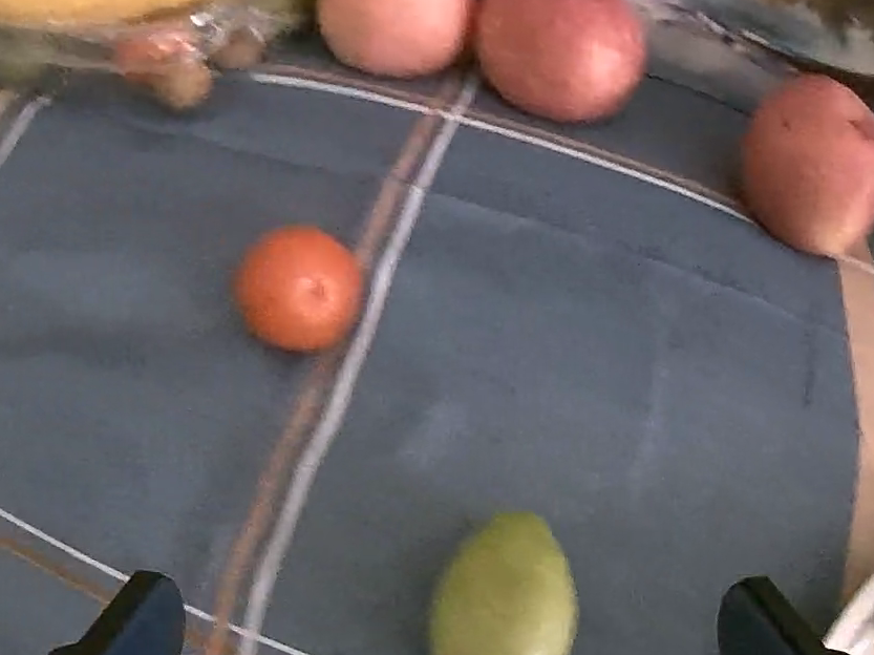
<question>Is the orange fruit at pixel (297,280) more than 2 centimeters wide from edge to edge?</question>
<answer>yes</answer>
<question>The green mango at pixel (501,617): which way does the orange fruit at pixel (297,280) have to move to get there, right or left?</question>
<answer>right</answer>
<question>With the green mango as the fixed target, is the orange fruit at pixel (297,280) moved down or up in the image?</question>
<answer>down</answer>
